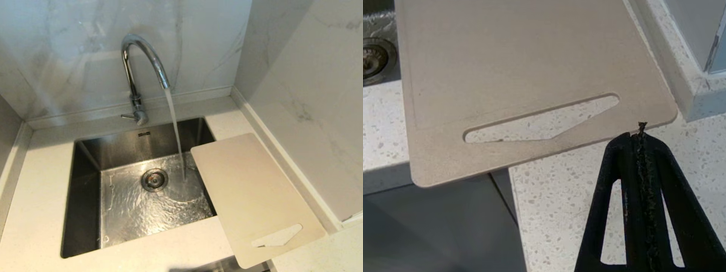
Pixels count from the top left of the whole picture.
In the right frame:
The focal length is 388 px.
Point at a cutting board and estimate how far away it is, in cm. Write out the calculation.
Pixel: (512, 50)
Opposite edges: (401, 65), (646, 40)
Size in the image = sqrt((646 - 401)^2 + (65 - 40)^2) = 246 px
Real size ≈ 25.5 cm
Distance from the camera = focal length * real size / size in the image = 388 * 25.5 / 246 = 40.2 cm
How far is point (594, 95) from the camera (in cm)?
37.5
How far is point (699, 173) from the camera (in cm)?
33.9
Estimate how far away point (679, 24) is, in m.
0.347
